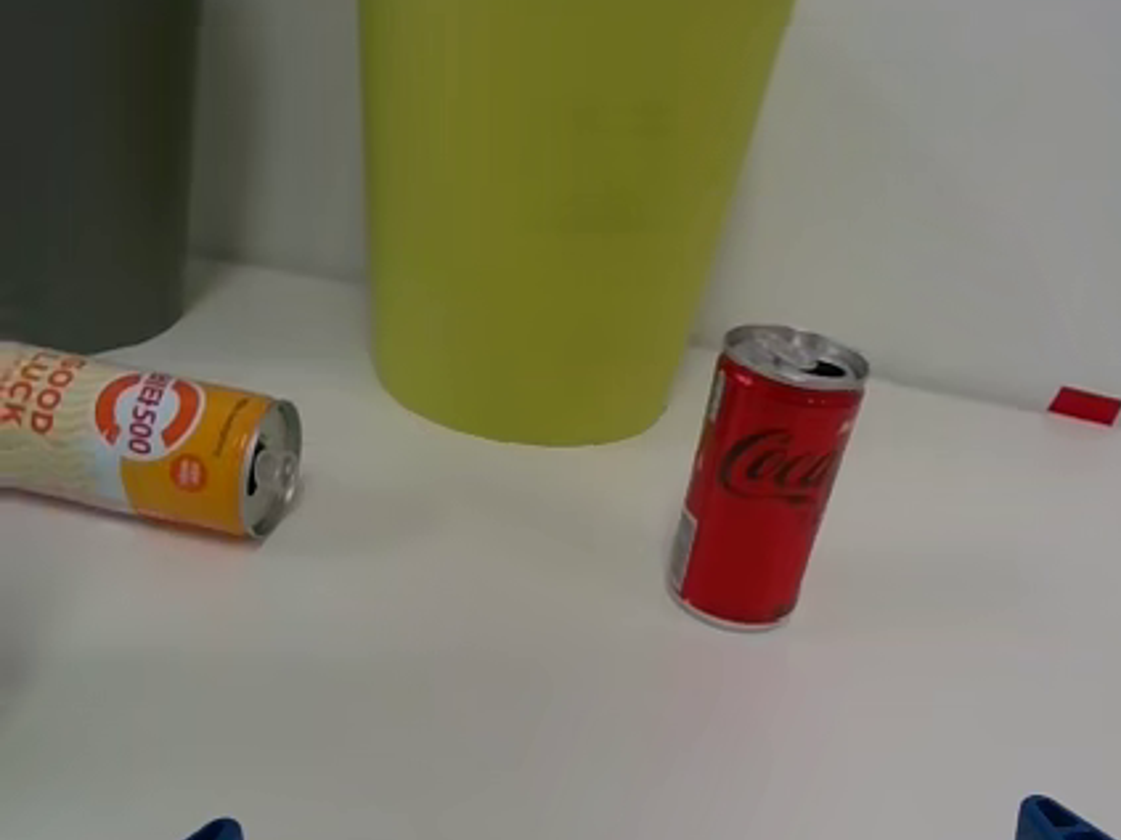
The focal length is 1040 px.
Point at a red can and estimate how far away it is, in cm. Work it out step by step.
Location: (764, 478)
Opposite edges: (712, 618), (806, 331)
Span in the image = √((806 − 712)² + (618 − 331)²) = 302 px
Actual span ≈ 11.1 cm
Distance from the camera = focal length × actual span / span in the image = 1040 × 11.1 / 302 = 38.2 cm
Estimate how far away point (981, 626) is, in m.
0.429
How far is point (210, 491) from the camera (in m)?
0.361
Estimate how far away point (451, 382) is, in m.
0.480
